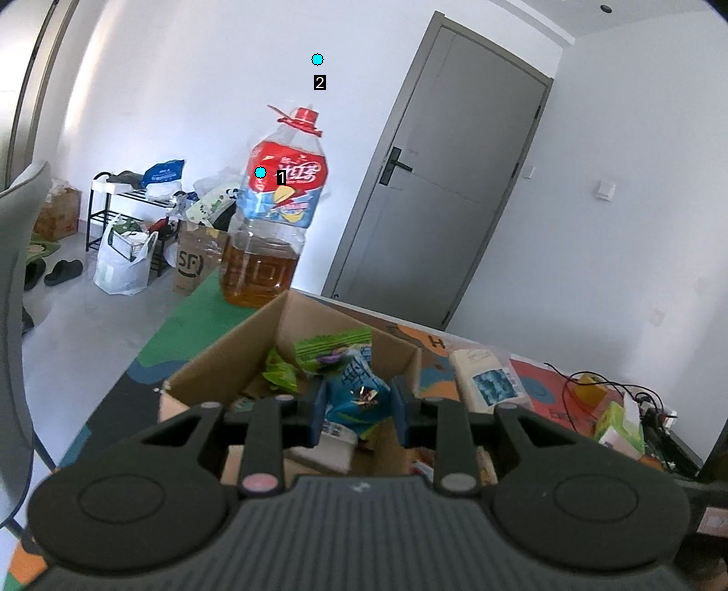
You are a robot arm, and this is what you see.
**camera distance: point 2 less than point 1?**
no

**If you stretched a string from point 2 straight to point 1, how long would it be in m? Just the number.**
1.65

